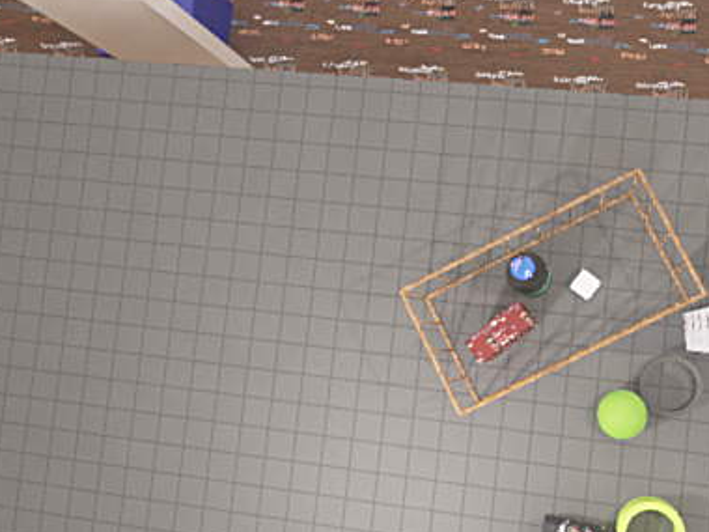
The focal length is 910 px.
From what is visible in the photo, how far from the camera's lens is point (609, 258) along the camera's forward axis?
138.1 centimetres

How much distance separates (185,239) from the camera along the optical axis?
155.8 centimetres

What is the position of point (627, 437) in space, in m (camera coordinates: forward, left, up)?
(1.309, -0.405, -0.255)

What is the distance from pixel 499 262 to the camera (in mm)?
1418

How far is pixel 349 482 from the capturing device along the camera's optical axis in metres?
1.455

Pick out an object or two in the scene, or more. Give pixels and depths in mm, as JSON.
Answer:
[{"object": "box", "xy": [500, 333], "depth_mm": 1243}]

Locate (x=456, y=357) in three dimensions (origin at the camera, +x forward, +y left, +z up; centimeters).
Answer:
(142.2, -16.0, -14.5)

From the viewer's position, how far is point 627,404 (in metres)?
1.297

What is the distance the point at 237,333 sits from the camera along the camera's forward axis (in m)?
1.522

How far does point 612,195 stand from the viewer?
1387mm

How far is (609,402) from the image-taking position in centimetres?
131.0
